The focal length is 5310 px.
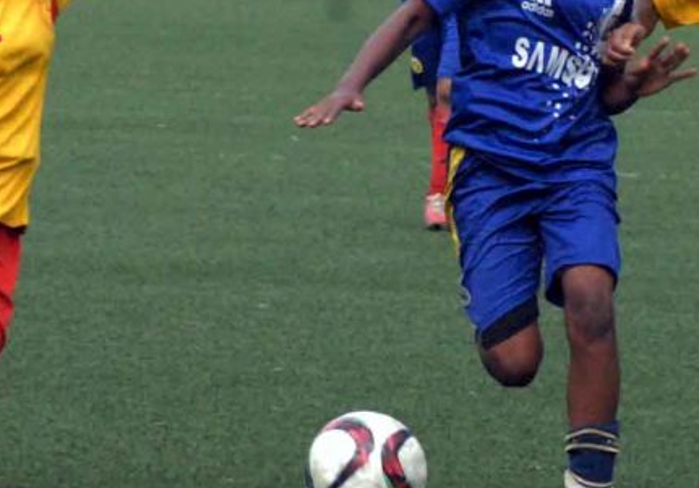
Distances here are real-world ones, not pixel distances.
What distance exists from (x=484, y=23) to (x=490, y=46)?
0.17 feet

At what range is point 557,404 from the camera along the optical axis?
14207 millimetres

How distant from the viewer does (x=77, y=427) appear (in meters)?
13.2

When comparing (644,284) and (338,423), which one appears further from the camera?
(644,284)

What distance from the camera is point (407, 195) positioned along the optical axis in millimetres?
22251

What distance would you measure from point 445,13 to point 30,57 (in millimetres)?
873

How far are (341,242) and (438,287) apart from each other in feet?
5.40

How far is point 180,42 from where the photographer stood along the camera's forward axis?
34.8m

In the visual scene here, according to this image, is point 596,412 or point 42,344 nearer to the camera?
point 596,412

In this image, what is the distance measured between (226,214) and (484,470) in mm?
8316

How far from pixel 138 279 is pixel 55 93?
11.3 meters

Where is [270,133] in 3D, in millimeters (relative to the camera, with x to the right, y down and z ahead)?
(-391, -542, 26102)

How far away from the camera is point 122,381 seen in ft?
47.0

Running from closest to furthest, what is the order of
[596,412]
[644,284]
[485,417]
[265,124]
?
[596,412] < [485,417] < [644,284] < [265,124]

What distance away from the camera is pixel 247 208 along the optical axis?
21108 millimetres

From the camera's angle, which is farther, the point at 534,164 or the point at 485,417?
the point at 485,417

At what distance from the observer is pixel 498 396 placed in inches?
562

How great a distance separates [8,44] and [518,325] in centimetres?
121

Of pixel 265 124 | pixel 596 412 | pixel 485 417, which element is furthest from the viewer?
pixel 265 124

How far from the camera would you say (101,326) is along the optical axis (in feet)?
52.3

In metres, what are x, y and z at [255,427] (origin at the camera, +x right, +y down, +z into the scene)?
(-0.23, 0.46, 13.21)

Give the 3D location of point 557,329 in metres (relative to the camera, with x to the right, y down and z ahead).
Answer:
(0.65, 0.27, 16.74)

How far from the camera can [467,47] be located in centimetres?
1150
